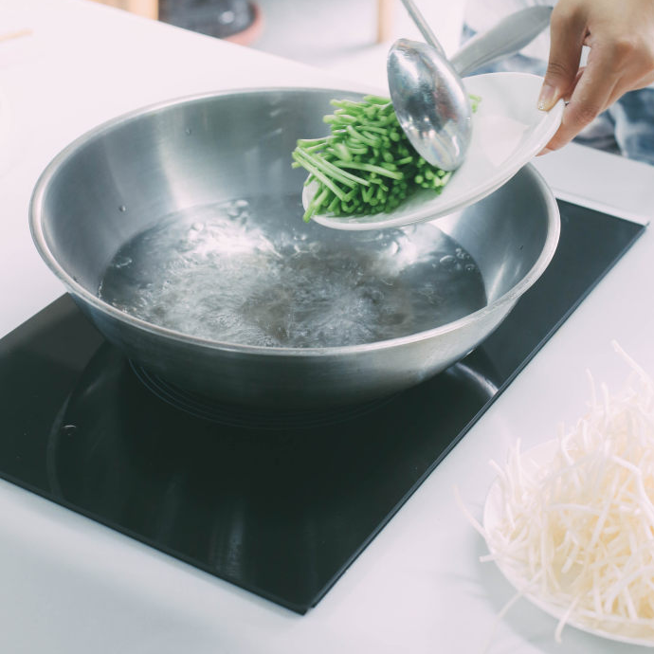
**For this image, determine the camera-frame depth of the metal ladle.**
About 1113 millimeters

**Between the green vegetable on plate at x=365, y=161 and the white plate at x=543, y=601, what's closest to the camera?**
The white plate

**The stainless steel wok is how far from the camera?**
About 1131 millimeters

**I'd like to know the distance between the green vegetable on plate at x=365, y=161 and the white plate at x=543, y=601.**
About 347 millimeters

